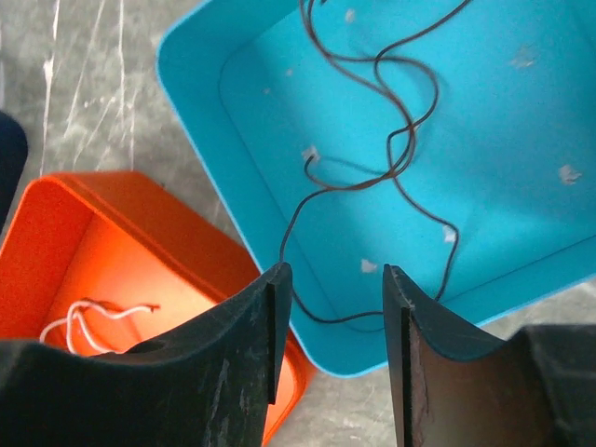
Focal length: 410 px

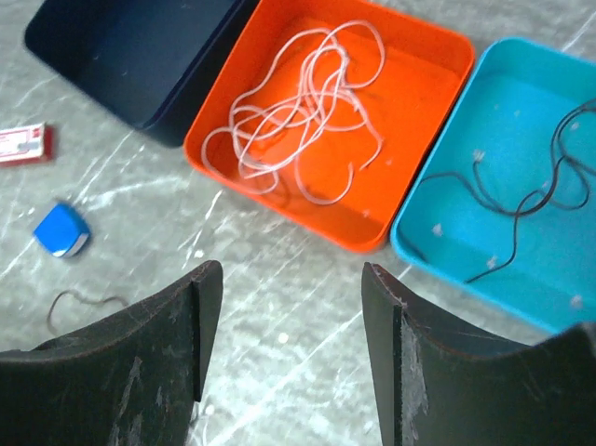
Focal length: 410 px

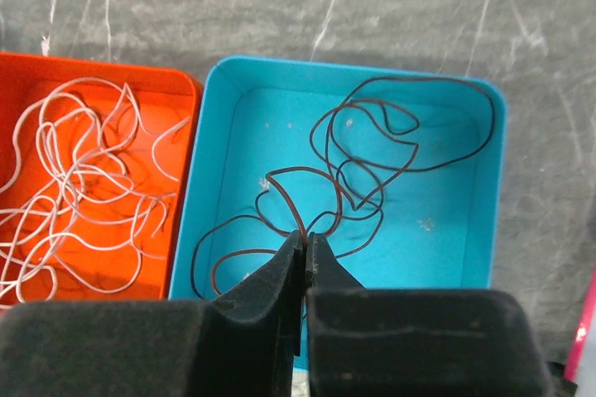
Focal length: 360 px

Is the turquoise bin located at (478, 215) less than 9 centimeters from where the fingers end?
no
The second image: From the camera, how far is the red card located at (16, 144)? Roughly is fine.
43 centimeters
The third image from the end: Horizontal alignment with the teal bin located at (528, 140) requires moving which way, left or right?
right
